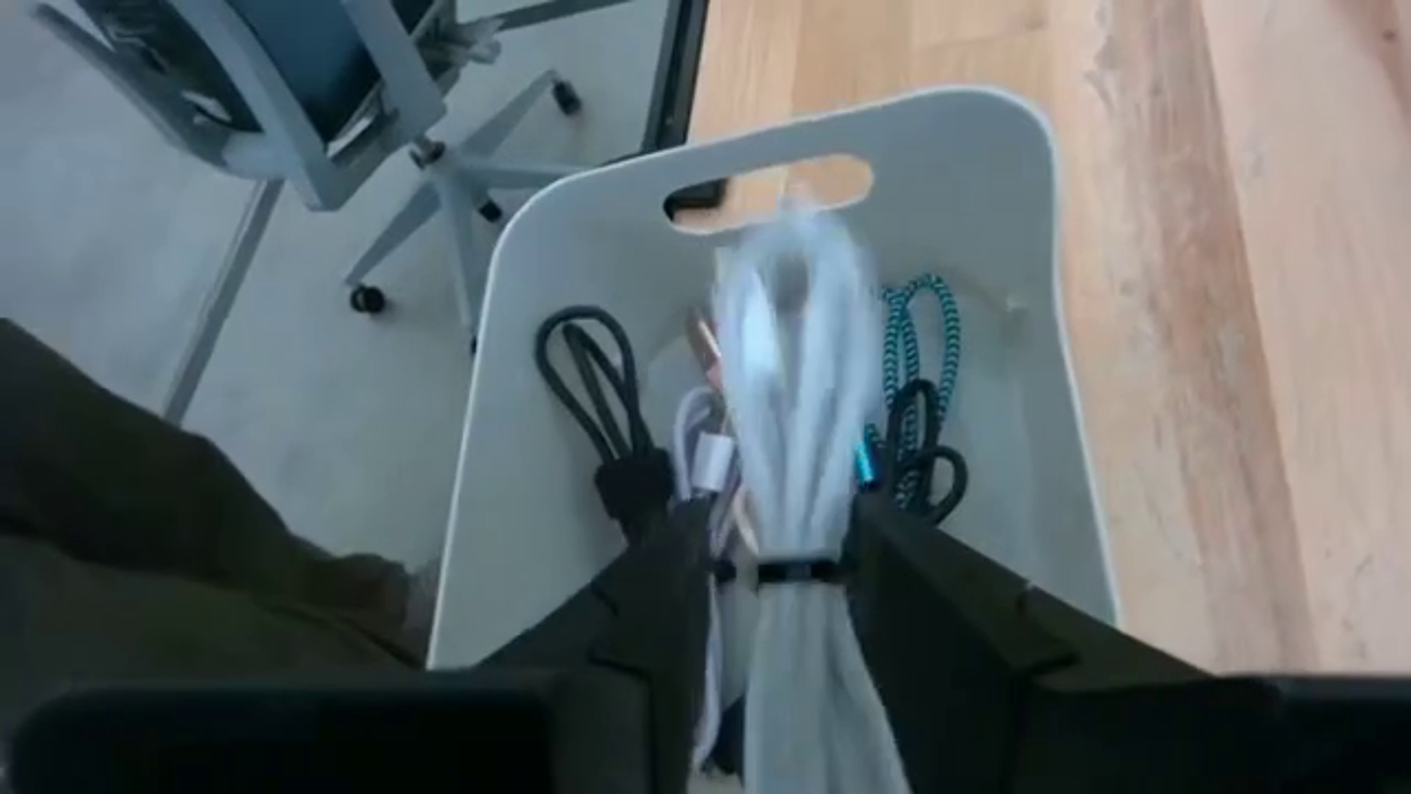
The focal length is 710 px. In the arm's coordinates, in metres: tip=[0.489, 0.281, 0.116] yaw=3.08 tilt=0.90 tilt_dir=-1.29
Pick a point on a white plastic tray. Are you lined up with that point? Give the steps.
White plastic tray: pixel (1004, 265)
Going straight down, the gripper lands at: (892, 627)
Offset right in the image ≈ 0.043 m
Offset up in the image ≈ 0.080 m
Image right, in the arm's axes = (cos(yaw), sin(yaw)) = (cos(3.08), sin(3.08)) = (-0.998, 0.062)
Image up, in the arm's axes = (-sin(yaw), cos(yaw)) = (-0.062, -0.998)
Move = offset right * image right + offset up * image up = 0.043 * (-0.998, 0.062) + 0.080 * (-0.062, -0.998) = (-0.048, -0.077) m
Target = tip + move = (0.489, 0.281) + (-0.048, -0.077) = (0.441, 0.204) m
Distance to move = sqrt((-0.048)^2 + (-0.077)^2) = 0.091 m
Lined up (within 0.02 m)? 0.091 >= 0.02, so no
